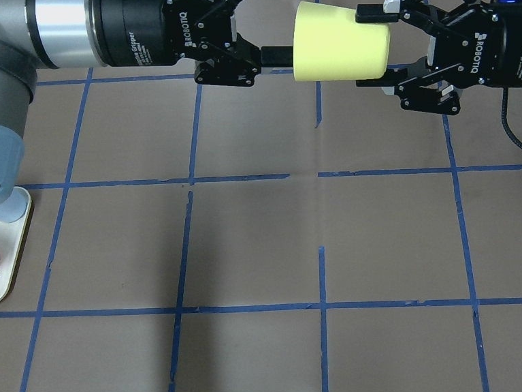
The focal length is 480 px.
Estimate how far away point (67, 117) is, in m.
0.97
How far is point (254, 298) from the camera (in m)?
0.80
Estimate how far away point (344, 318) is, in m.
0.77
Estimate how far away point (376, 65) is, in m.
0.43
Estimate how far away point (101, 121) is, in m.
0.96
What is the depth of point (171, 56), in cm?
40.8
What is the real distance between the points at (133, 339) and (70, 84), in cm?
55.8
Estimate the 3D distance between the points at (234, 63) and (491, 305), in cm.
58.0
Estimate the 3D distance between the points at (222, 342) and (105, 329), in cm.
19.9
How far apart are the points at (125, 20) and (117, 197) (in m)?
0.57
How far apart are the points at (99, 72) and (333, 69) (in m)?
0.75
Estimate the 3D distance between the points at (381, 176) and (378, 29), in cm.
47.2
